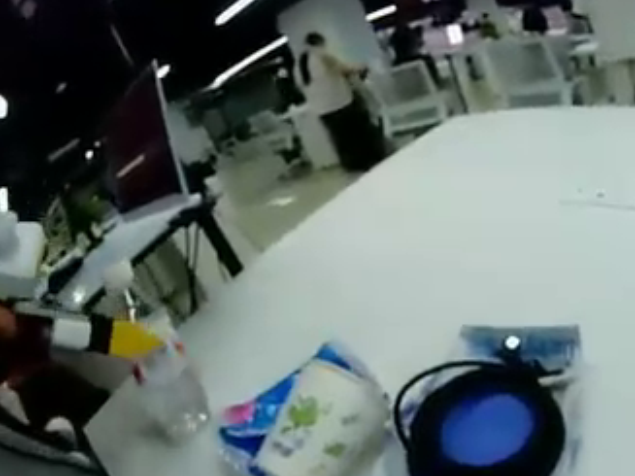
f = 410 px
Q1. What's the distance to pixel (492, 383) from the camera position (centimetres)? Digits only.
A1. 25.1

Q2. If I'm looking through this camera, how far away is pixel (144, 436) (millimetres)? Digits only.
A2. 401

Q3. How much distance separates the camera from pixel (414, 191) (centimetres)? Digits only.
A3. 69.9

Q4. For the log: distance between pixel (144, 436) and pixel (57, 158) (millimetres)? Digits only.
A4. 4705

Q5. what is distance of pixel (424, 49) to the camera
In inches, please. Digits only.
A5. 129.9

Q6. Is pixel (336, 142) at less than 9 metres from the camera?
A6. yes

